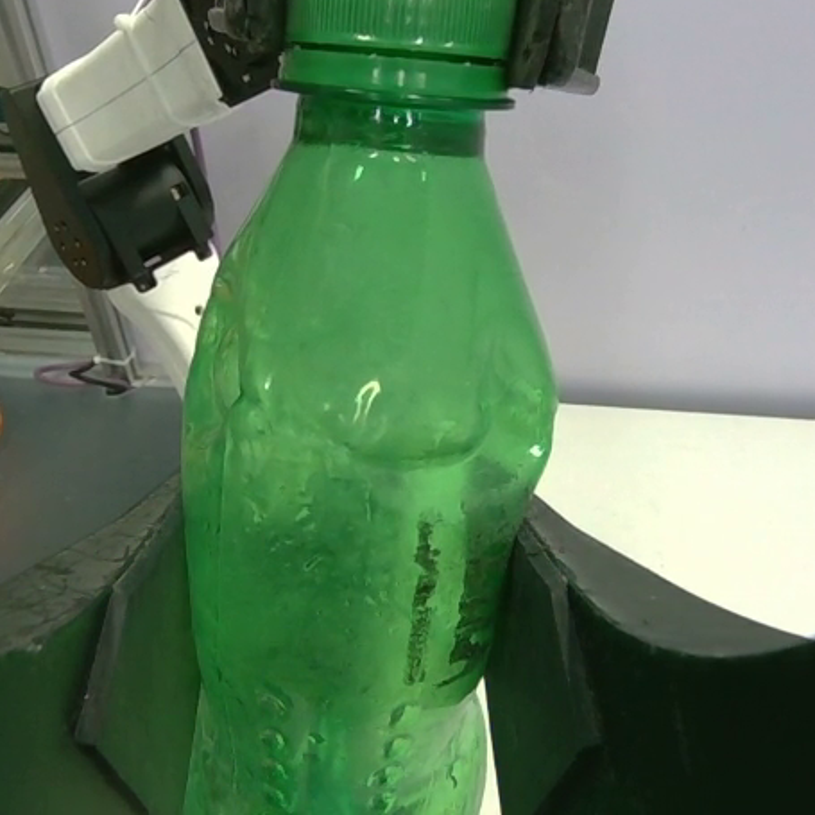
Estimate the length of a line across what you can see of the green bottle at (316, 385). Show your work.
Actual size ~ 5.0 cm
Edge pixels: (188, 385), (552, 385)
Size in pixels = 552 - 188 = 364 px
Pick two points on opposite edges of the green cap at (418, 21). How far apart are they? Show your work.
Actual size ~ 2.7 cm
Edge pixels: (290, 12), (511, 29)
Size in pixels = sqrt((511 - 290)**2 + (29 - 12)**2) = 222 px
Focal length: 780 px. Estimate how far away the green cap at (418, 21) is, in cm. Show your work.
Depth = focal length * actual size / size in pixels = 780 * 2.7 / 222 = 9.5 cm
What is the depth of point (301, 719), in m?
0.113
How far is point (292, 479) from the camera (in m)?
0.098
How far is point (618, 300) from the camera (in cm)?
76.1
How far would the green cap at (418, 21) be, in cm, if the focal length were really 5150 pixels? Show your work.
Depth = focal length * actual size / size in pixels = 5150 * 2.7 / 222 = 62.6 cm
